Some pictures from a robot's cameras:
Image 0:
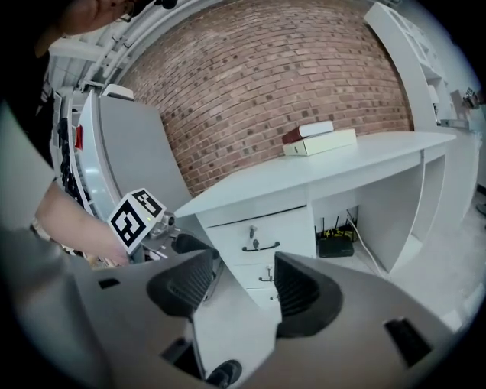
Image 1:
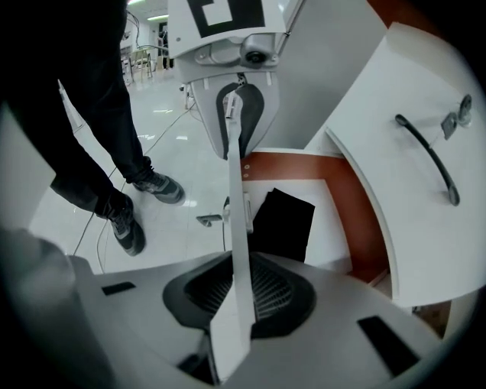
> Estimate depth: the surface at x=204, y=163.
It's 23.8 in away.
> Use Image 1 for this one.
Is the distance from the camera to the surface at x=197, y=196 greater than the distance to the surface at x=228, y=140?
Yes
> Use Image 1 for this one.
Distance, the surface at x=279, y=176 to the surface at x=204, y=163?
The distance is about 18.4 in.
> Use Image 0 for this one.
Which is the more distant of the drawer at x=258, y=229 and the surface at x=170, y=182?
The surface at x=170, y=182 lies farther out.
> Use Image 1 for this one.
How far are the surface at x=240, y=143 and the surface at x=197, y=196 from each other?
Roughly 16.9 in.
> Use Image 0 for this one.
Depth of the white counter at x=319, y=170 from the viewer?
About 7.4 in.
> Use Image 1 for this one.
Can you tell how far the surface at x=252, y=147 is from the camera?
About 5.9 in from the camera.
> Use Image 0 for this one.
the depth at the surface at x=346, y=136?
Close to 12.3 in.
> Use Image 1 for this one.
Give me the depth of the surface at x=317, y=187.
Somewhere near 11.1 in.
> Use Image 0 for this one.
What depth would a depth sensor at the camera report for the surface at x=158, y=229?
Looks like 6.2 in.
